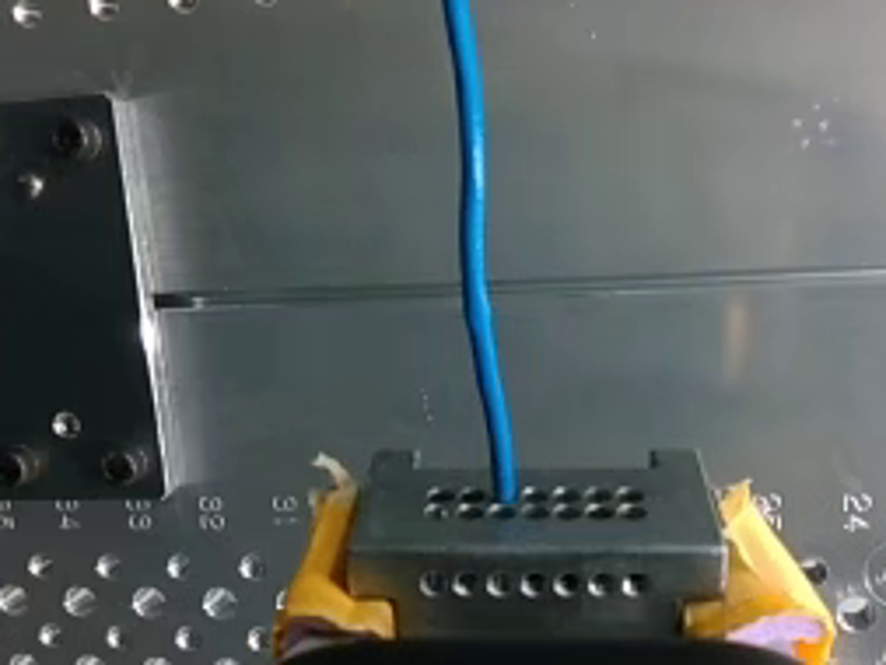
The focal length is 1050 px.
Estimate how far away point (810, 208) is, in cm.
23.2
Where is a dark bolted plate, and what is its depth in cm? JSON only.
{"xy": [47, 288], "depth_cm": 26.2}
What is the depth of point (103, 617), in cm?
28.4
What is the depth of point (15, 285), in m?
0.264
